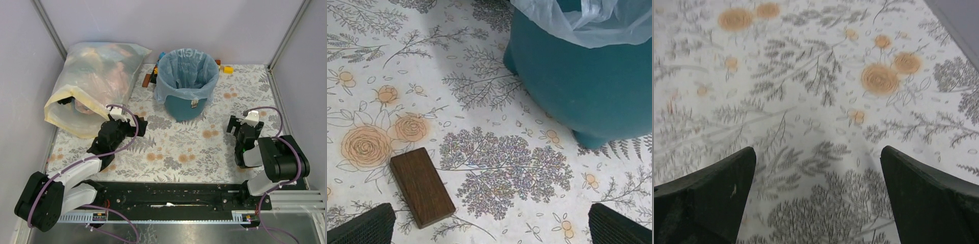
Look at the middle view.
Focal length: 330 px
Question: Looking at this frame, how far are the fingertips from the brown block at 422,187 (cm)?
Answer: 12.1 centimetres

